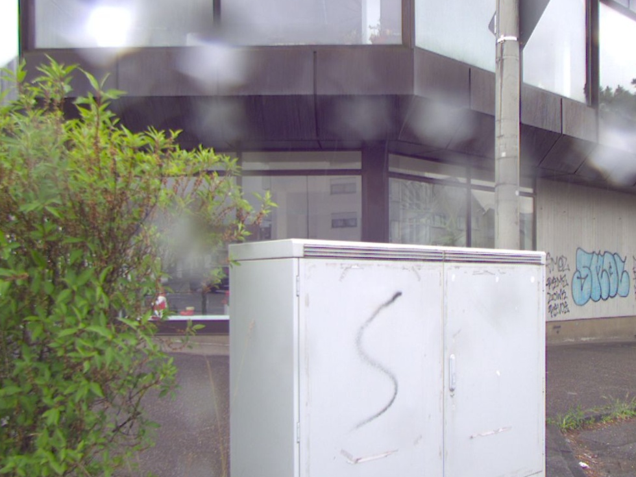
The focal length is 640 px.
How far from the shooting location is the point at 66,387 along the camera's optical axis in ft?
23.3

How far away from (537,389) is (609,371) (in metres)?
2.29

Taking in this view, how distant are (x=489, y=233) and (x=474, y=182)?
1.21 meters

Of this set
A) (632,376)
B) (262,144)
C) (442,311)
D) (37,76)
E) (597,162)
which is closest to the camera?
(37,76)

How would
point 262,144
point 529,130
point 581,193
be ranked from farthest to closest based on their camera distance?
point 581,193 → point 262,144 → point 529,130

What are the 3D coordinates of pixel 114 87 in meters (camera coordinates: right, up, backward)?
(-0.55, 0.39, -1.81)

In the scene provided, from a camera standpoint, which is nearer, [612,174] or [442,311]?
[442,311]

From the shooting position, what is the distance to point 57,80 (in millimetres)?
2096

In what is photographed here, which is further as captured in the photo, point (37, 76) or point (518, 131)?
point (518, 131)

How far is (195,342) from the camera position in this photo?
2.56 meters

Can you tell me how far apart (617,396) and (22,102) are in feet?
23.5

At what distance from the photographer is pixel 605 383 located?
8428 millimetres

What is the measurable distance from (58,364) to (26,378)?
0.79m

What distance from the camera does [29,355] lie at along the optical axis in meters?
8.77

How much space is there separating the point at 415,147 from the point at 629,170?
6.02m

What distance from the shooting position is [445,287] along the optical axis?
310 centimetres

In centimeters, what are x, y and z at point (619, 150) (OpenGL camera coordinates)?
(606, 168, -1280)

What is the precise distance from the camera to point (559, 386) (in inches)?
317

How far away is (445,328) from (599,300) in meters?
13.0

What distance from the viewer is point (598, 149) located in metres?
12.4

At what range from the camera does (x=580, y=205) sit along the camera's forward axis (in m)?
14.3

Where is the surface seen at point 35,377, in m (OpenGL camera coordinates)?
(-3.30, -1.58, -7.64)

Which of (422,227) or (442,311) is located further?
(422,227)
